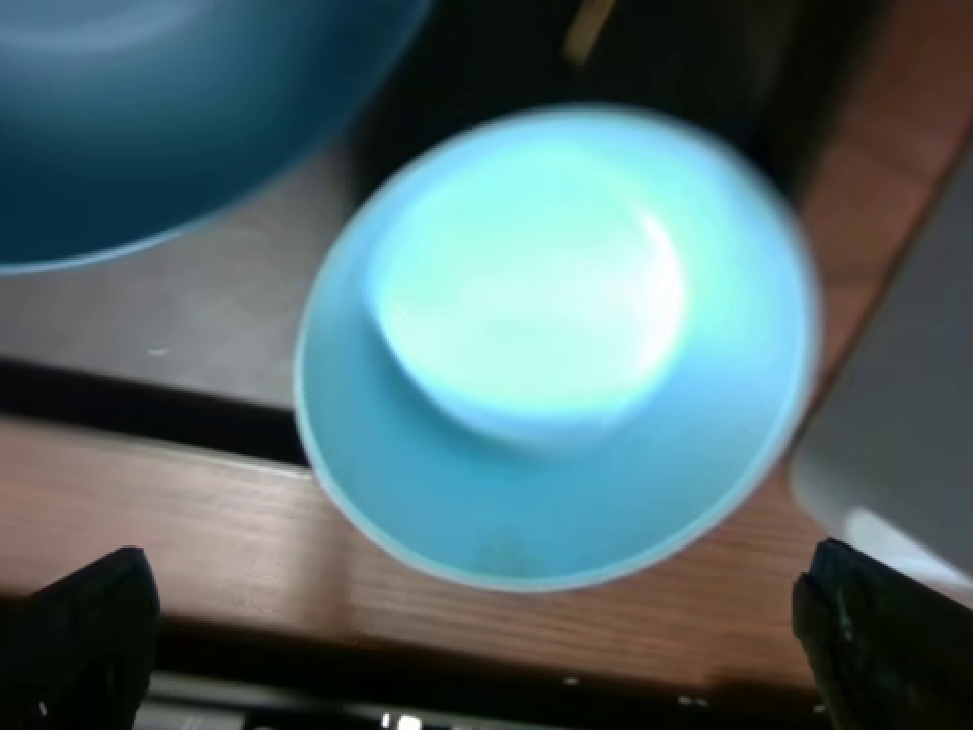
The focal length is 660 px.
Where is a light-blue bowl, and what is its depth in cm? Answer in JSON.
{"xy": [505, 518], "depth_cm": 18.6}
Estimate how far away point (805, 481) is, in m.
0.221
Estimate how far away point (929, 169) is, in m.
0.182
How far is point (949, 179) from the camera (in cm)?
18.4
